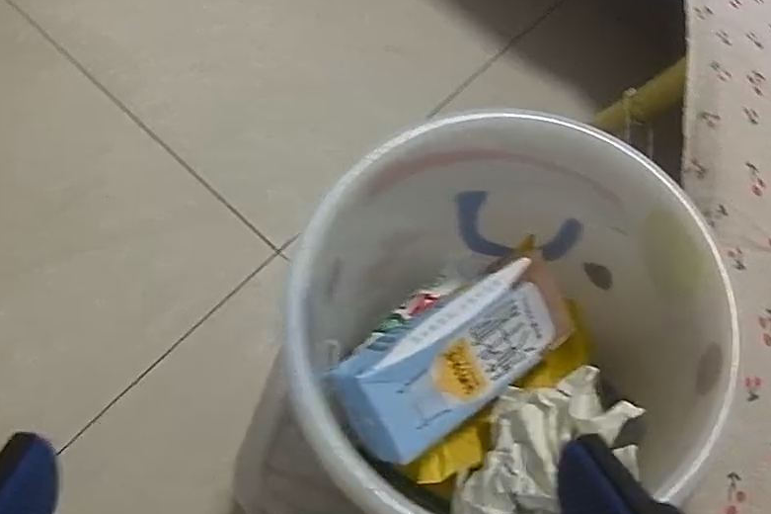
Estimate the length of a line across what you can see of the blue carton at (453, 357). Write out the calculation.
True size ≈ 5.2 cm
Opposite edges: (423, 313), (486, 406)
Apparent size = √((486 − 423)² + (406 − 313)²) = 112 px
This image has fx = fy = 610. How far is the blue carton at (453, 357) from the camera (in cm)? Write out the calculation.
Depth = focal length × true size / apparent size = 610 × 5.2 / 112 = 28.3 cm
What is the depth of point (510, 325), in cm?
27.6
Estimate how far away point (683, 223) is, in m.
0.22
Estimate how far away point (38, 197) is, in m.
0.56
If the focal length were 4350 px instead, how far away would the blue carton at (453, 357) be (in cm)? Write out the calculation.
Depth = focal length × true size / apparent size = 4350 × 5.2 / 112 = 202.0 cm
